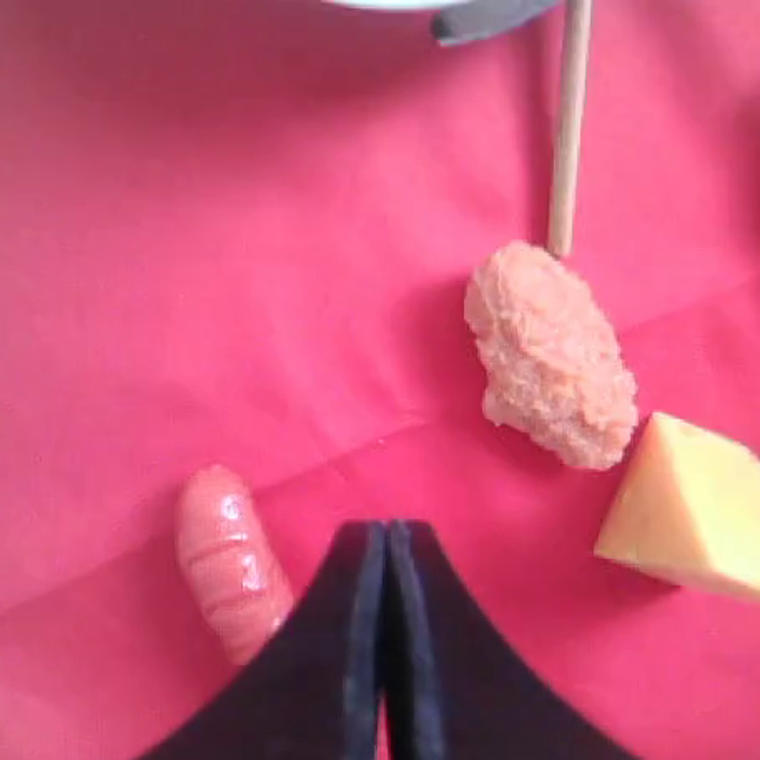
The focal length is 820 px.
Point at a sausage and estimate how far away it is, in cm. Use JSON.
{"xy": [230, 566], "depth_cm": 23.7}
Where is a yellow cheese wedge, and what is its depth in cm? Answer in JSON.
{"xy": [699, 519], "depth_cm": 20.5}
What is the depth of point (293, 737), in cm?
6.6
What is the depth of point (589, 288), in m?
0.24
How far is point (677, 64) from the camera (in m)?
0.23
